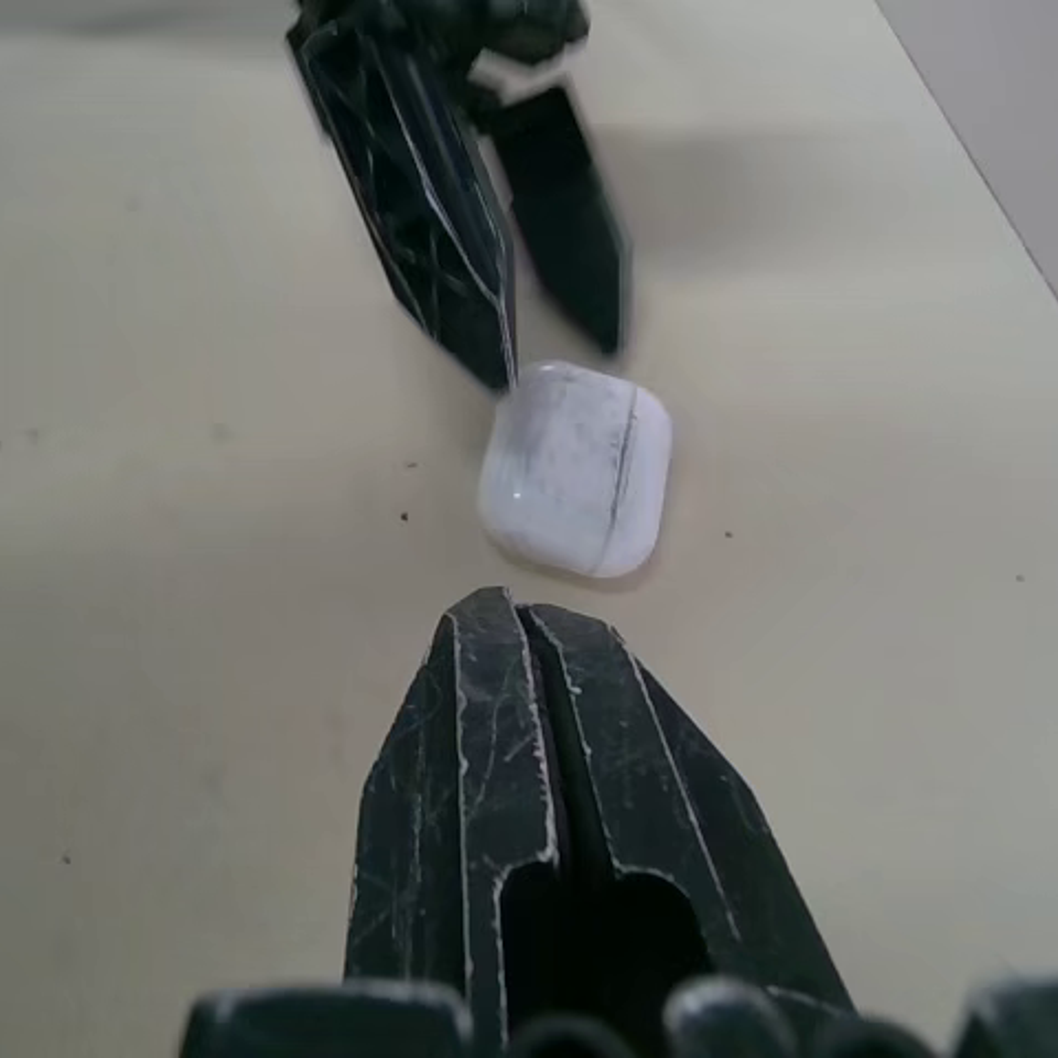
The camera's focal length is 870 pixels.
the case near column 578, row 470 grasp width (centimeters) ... 4.5
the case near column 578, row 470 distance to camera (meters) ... 0.211
